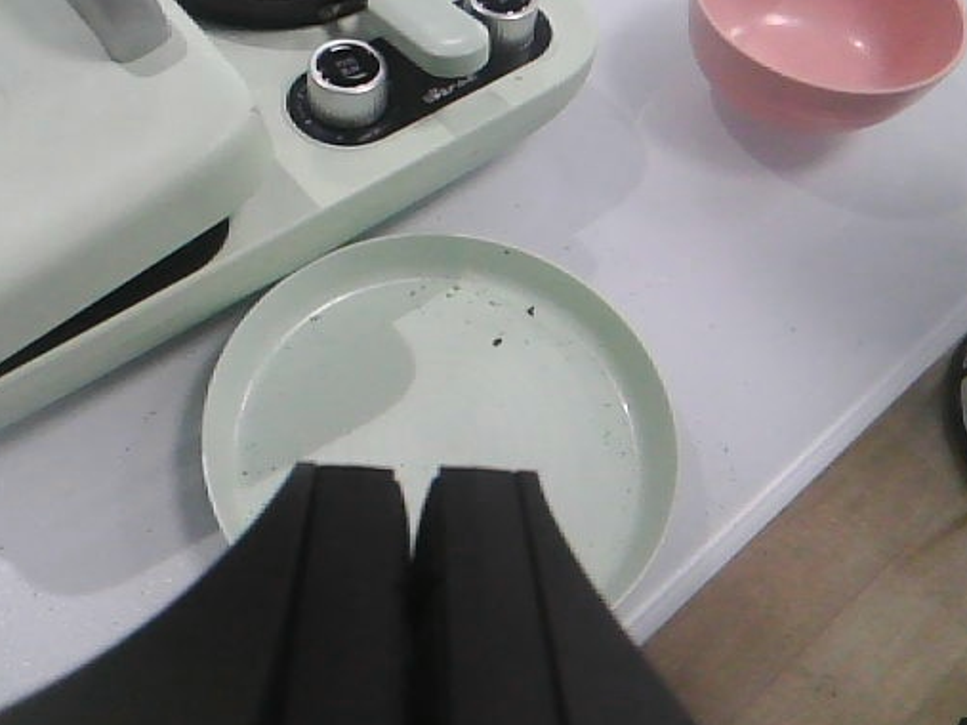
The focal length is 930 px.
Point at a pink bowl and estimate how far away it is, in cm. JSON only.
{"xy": [824, 29], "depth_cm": 52.2}
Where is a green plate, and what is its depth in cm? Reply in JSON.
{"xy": [412, 353], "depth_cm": 40.1}
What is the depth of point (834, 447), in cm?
39.7
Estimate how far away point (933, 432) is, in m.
1.30
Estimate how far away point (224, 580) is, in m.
0.09
